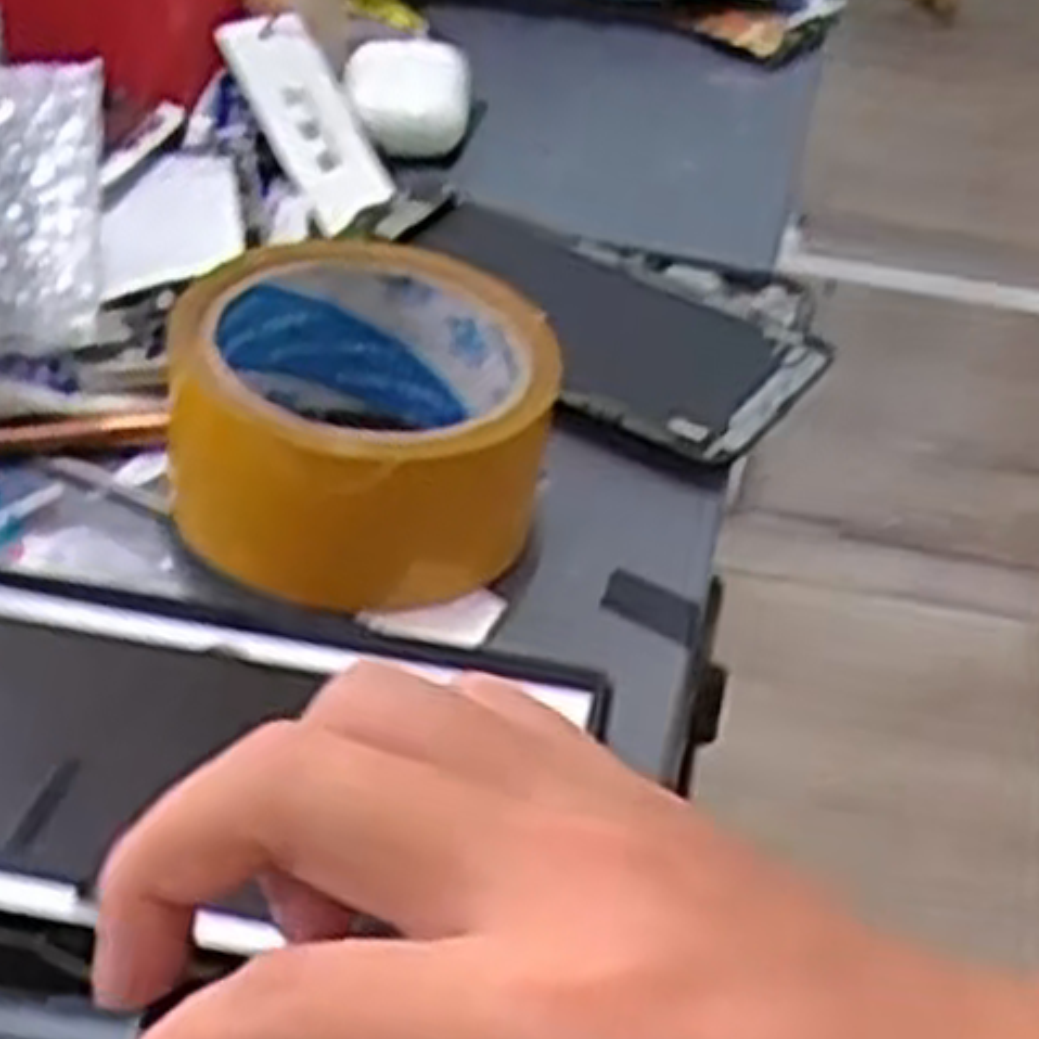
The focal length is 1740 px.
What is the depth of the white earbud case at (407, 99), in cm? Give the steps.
Opposite edges: (346, 92), (473, 92)
Real size ≈ 4.5 cm
Apparent size = 473 − 346 = 127 px
Distance = focal length × real size ÷ apparent size = 1740 × 4.5 ÷ 127 = 61.7 cm
